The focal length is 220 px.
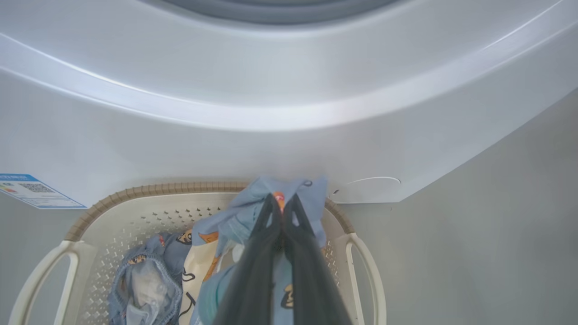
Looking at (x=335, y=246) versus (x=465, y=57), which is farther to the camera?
(x=335, y=246)

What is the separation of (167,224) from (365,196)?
0.923 ft

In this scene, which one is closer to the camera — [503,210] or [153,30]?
[153,30]

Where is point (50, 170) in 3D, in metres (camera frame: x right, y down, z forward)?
(-0.237, 0.014, 0.211)

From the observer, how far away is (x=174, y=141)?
19.7 cm

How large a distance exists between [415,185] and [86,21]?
370mm

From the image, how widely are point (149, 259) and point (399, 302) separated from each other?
0.39 m

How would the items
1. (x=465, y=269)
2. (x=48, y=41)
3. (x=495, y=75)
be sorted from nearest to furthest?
1. (x=48, y=41)
2. (x=495, y=75)
3. (x=465, y=269)

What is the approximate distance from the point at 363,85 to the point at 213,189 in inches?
7.70

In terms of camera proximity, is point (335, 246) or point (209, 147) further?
point (335, 246)

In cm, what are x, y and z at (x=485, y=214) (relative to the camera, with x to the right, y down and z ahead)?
(47.8, 14.0, 50.9)

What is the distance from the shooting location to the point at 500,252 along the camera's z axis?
0.46 metres

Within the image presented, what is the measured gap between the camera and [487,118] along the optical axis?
0.19 m

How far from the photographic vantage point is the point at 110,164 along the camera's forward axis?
212 millimetres

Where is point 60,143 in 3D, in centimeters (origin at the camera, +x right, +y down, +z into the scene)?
(-19.4, -1.1, 18.1)

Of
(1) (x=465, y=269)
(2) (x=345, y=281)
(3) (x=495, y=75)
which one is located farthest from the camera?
(1) (x=465, y=269)

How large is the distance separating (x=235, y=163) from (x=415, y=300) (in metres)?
0.39

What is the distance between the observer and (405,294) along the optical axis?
373 millimetres

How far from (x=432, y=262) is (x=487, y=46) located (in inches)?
16.37

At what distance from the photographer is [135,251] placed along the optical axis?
26.4cm

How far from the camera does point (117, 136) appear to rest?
18.3 cm

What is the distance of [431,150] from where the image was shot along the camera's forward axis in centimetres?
23.0

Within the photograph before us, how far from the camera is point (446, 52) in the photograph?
0.15 metres
